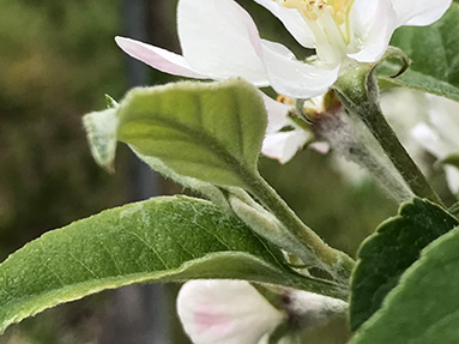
[INFO] the blurred white flower at (245, 317) → the green leaf at (121, 260) length: 31 mm
[INFO] depth separation the blurred white flower at (245, 317) to the point at (447, 132): 31 mm
[INFO] distance from camera to the green leaf at (121, 260): 138 mm
[INFO] the point at (450, 271)/the point at (34, 281) closer to camera: the point at (450, 271)
